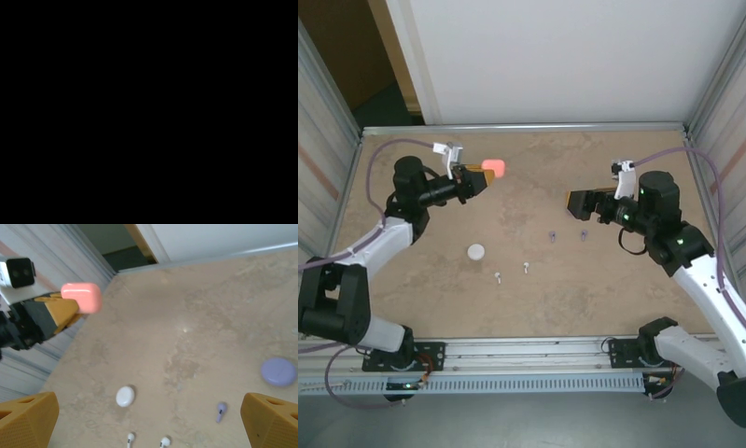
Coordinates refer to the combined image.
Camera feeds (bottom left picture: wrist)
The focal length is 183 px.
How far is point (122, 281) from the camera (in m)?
0.809
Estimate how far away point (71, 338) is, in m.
0.823
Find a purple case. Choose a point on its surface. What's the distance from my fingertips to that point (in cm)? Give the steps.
Where the fingertips would meet: pixel (151, 404), depth ~ 9.4 cm
Purple case: pixel (278, 371), depth ~ 30.0 cm
Forward = object depth - fingertip depth = 30.0 - 9.4 = 20.6 cm
Right of the fingertips ~ 21.3 cm
Down from the fingertips ~ 2.4 cm
Total distance = sqrt(forward**2 + right**2 + down**2) = sqrt(20.6**2 + 21.3**2 + 2.4**2) = 29.7 cm
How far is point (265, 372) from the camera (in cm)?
31.1
